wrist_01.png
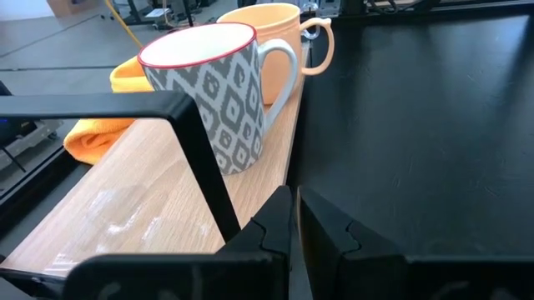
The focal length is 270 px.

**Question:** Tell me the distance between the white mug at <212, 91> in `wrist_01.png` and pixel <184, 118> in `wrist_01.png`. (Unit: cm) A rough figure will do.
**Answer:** 11 centimetres

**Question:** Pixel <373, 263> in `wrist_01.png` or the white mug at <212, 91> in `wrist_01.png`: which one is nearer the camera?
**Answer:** pixel <373, 263> in `wrist_01.png`

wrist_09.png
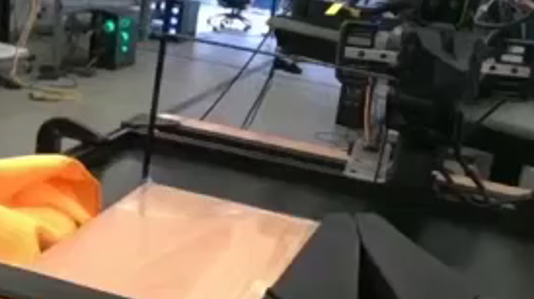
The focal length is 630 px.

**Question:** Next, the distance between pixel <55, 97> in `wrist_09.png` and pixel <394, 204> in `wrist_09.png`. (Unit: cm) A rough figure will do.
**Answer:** 306 centimetres

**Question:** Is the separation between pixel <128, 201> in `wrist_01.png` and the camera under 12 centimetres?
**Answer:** no

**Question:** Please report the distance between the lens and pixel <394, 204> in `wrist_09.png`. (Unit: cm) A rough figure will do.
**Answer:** 66 centimetres

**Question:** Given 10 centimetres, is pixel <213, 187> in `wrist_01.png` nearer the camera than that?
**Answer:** yes

